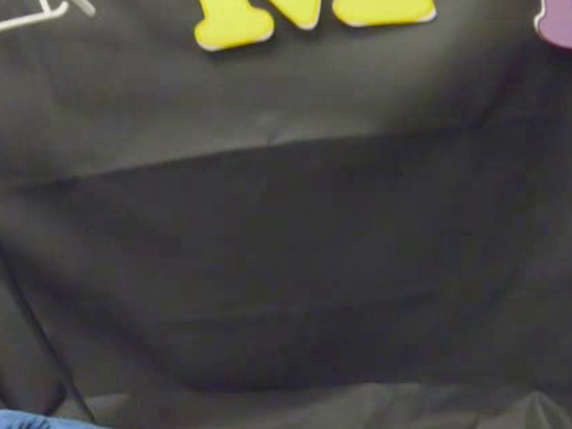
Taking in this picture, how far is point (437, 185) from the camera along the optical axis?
2.100 feet

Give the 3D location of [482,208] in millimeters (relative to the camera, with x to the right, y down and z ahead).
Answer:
(327, -24, 656)

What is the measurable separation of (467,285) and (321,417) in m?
0.476

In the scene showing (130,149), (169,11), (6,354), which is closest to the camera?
(169,11)

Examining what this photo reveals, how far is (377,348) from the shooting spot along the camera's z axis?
79.7cm

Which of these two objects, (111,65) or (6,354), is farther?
(6,354)

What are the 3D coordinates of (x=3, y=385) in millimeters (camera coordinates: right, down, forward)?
(-662, 469, 803)

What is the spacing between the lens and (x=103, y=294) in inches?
27.81

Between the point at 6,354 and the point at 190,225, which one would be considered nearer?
the point at 190,225

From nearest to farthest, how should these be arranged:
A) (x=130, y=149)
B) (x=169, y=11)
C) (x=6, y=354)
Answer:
(x=169, y=11) < (x=130, y=149) < (x=6, y=354)

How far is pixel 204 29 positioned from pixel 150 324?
0.572m

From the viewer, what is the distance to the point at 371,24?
54.1cm

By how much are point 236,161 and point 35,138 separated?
328 mm

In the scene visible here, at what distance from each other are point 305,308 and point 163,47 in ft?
1.687

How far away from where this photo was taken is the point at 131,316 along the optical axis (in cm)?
72.6

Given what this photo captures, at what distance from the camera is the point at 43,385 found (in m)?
0.832

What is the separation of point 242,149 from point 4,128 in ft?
1.298

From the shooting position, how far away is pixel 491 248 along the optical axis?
27.14 inches

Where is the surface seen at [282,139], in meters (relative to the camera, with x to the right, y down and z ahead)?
(0.000, -0.118, 0.607)

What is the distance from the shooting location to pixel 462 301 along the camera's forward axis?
73.9 centimetres

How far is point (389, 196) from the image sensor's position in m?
0.645

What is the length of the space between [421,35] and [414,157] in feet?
0.653
